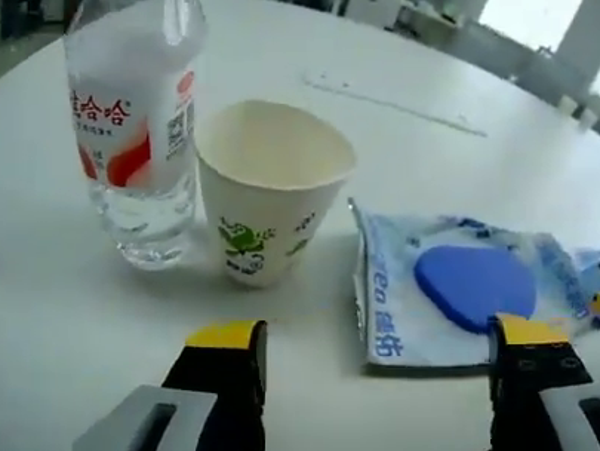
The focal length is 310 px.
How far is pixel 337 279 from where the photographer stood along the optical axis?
19.1 centimetres

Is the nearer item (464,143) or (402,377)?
(402,377)

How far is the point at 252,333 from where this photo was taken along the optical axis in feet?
0.340

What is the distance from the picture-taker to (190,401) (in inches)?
2.70

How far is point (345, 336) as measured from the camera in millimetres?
167

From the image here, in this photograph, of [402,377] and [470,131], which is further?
[470,131]

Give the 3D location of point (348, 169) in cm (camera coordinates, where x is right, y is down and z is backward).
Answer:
(2.1, -2.4, -13.3)

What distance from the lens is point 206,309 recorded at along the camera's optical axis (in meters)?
0.161

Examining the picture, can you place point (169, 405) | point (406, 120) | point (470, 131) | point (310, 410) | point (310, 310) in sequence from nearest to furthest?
point (169, 405) → point (310, 410) → point (310, 310) → point (406, 120) → point (470, 131)

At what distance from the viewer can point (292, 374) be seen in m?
0.147

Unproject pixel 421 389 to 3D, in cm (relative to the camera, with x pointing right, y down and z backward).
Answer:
(6.2, 9.3, -14.9)

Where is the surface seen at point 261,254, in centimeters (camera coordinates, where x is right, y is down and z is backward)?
(-1.9, 1.4, -14.9)

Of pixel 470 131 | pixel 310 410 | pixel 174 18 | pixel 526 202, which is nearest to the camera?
pixel 174 18

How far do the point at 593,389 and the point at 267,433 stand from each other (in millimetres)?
130

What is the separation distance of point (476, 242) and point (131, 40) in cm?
26.3

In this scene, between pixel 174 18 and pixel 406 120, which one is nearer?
pixel 174 18

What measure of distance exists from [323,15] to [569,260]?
0.854 meters

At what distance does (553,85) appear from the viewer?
1.599 metres

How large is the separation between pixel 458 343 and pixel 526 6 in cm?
412.0

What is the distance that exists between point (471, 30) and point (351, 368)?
236.4 centimetres

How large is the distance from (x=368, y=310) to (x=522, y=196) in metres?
0.290

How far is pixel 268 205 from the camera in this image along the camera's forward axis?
0.398 feet

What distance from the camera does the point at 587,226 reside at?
0.309 meters
